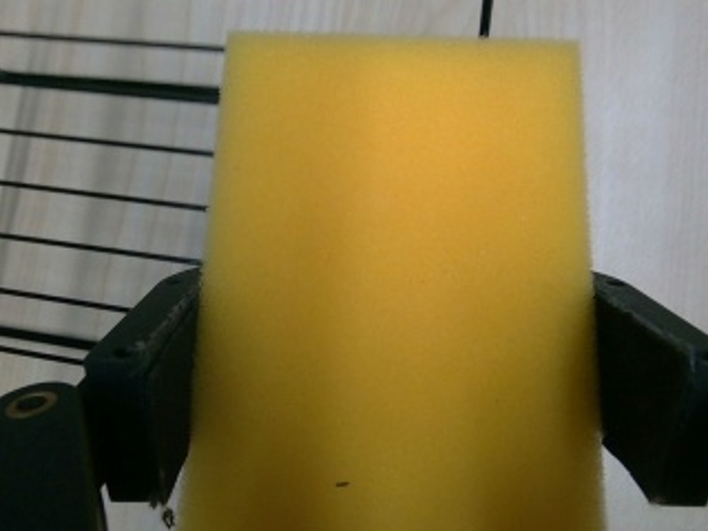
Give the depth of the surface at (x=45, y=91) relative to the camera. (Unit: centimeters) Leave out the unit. 19.7
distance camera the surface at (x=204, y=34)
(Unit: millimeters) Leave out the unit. 195
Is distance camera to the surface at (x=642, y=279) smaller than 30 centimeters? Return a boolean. True
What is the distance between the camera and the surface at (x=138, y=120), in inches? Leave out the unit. 7.6
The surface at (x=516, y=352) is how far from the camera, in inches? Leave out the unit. 3.2
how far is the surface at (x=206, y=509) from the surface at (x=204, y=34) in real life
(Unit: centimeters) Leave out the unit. 18.3
